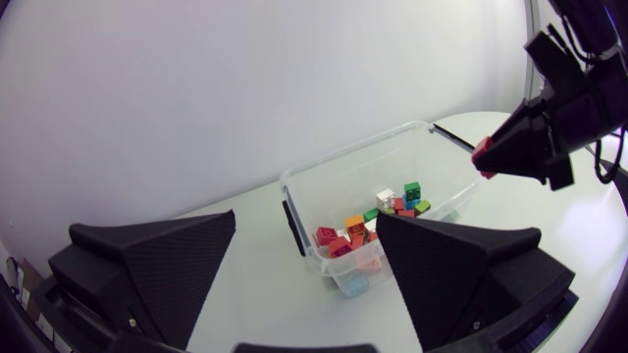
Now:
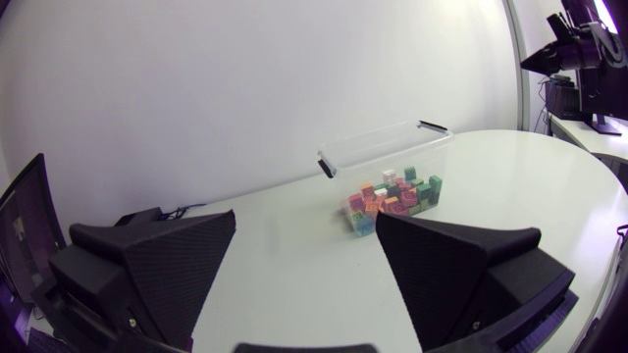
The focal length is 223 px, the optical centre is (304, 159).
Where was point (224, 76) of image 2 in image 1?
[148, 63]
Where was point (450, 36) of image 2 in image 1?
[455, 0]
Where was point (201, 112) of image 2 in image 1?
[127, 115]
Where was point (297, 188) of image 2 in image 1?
[261, 201]
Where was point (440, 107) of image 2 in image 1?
[438, 84]
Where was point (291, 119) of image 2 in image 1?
[245, 110]
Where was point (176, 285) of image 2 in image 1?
on the gripper
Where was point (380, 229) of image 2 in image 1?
on the gripper
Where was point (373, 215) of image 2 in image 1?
[366, 278]
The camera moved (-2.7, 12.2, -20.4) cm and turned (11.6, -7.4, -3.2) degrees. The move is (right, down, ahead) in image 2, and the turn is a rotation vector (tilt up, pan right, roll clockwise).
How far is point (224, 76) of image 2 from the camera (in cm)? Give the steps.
Same point in image 1: (148, 63)
Lens distortion: too large to triangulate
Depth by eye ≈ 67.1 cm
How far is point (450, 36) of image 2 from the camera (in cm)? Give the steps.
Same point in image 1: (455, 0)
Lens distortion: too large to triangulate
Depth by eye ≈ 72.1 cm
